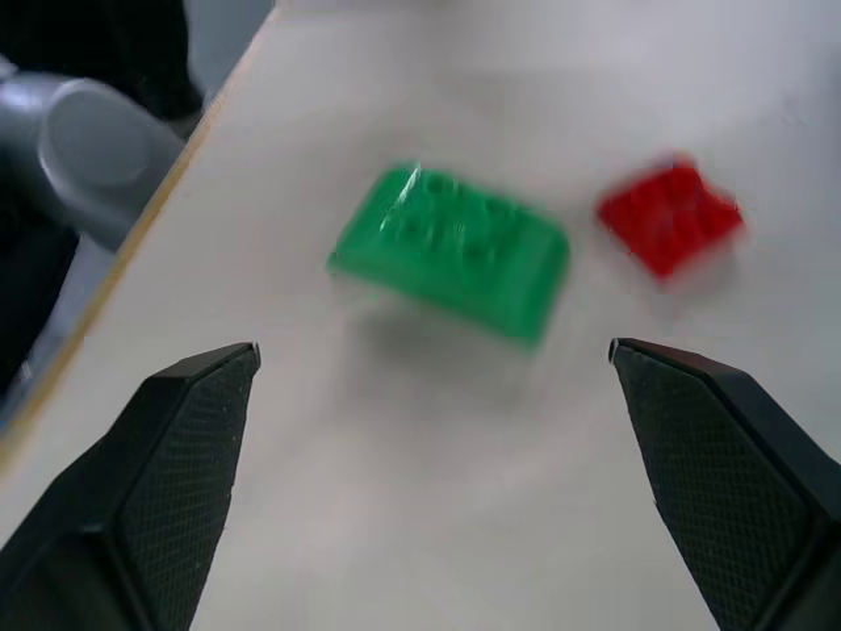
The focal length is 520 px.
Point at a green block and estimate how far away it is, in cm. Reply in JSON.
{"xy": [463, 249], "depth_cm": 14.7}
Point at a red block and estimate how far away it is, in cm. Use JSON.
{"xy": [666, 216], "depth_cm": 16.0}
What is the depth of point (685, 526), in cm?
7.8
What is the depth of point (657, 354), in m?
0.088
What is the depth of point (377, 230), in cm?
14.8
